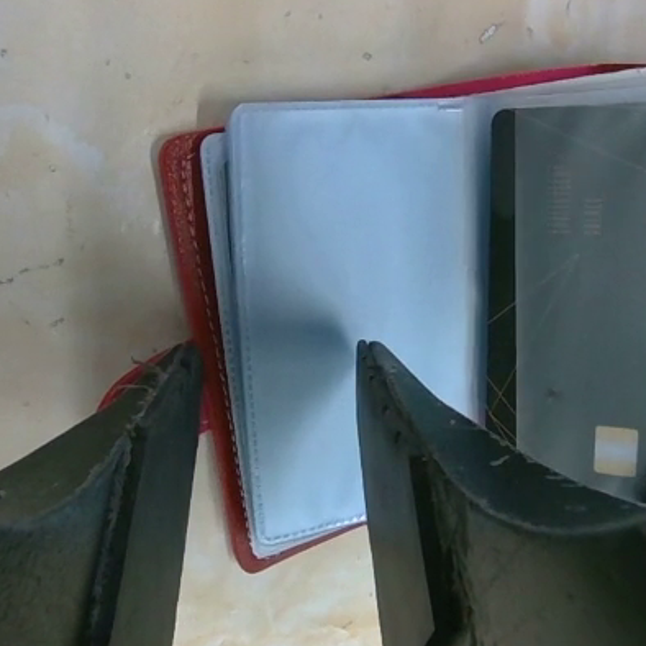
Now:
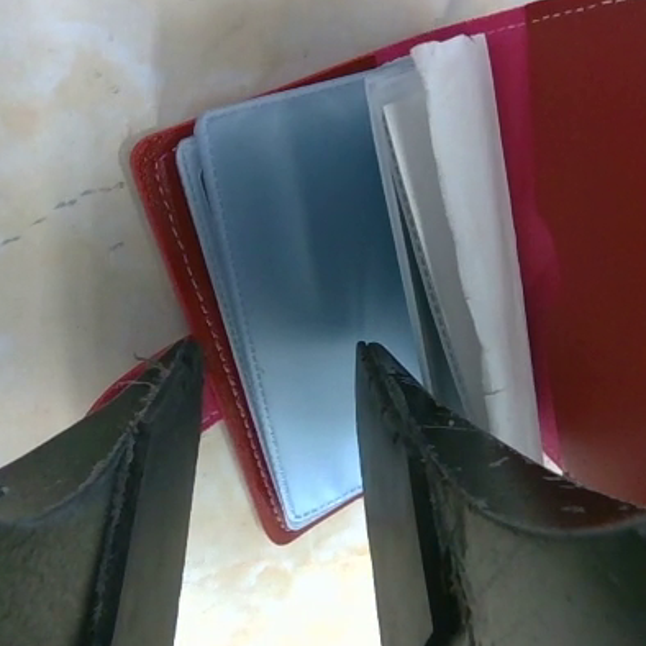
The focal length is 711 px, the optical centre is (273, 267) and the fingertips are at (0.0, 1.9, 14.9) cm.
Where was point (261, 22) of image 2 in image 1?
[201, 96]
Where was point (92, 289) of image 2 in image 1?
[31, 366]
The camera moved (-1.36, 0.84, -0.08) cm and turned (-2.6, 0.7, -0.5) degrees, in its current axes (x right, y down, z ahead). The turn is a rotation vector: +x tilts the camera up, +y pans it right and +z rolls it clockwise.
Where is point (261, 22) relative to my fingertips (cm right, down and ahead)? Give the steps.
Same point in image 1: (201, 96)
Lens distortion: small
Corrected for the turn = (201, 96) rotated by (2.6, -0.7, 0.5) degrees = (193, 61)
Disparity in x = 193 − 261 = -68 px
Pixels from centre = 193 − 273 = -80 px
Depth = (focal length × move right − pixels from centre × move ahead) ÷ disparity = (711 × (-1.36) − (-80) × (-0.08)) ÷ (-68) = (-966.96 − 6.4) ÷ (-68) = -973.36 ÷ (-68) = 14.3 cm
Right of the camera = (x − centre x) × depth ÷ focal length = (261 − 273) × 14.3 ÷ 711 = -0.2 cm
Down from the camera = (y − centre y) × depth ÷ focal length = (22 − 267) × 14.3 ÷ 711 = -4.9 cm
Offset = (right, down, depth) − fingertips = (-0.2, -4.9, 14.3) − (0.0, 1.9, 14.9) = (-0.2, -6.8, -0.6) cm
Would the fingertips close on that exact spot? no
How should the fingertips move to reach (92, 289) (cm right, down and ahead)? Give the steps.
Same point in image 1: (31, 366)
Lens distortion: small
Corrected for the turn = (31, 366) rotated by (2.6, -0.7, 0.5) degrees = (22, 331)
Disparity in x = 22 − 92 = -70 px
Pixels from centre = 22 − 273 = -251 px
Depth = (focal length × move right − pixels from centre × move ahead) ÷ disparity = (711 × (-1.36) − (-251) × (-0.08)) ÷ (-70) = (-966.96 − 20.08) ÷ (-70) = -987.04 ÷ (-70) = 14.1 cm
Right of the camera = (x − centre x) × depth ÷ focal length = (92 − 273) × 14.1 ÷ 711 = -3.6 cm
Down from the camera = (y − centre y) × depth ÷ focal length = (289 − 267) × 14.1 ÷ 711 = 0.4 cm
Offset = (right, down, depth) − fingertips = (-3.6, 0.4, 14.1) − (0.0, 1.9, 14.9) = (-3.6, -1.5, -0.8) cm
Would the fingertips close on that exact spot? maybe
